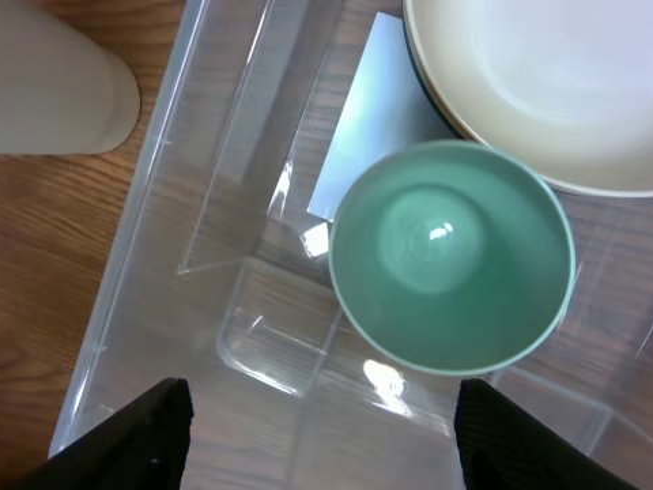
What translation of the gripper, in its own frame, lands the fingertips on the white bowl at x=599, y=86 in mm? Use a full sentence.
The three-part move needed to put the fingertips on the white bowl at x=599, y=86 is 136 millimetres right, 52 millimetres up and 153 millimetres forward.
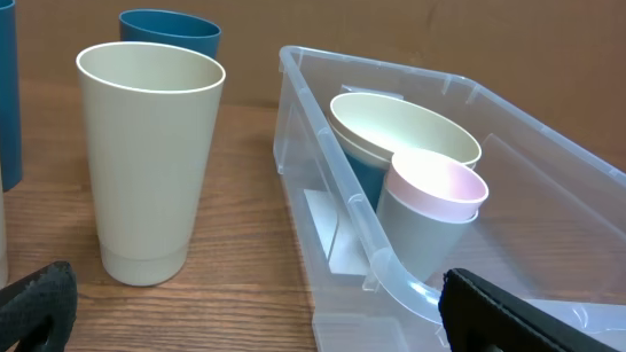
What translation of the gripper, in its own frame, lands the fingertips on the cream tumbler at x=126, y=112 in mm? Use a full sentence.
The three-part move needed to put the fingertips on the cream tumbler at x=126, y=112 is 73 millimetres left, 1 millimetre up and 119 millimetres forward.
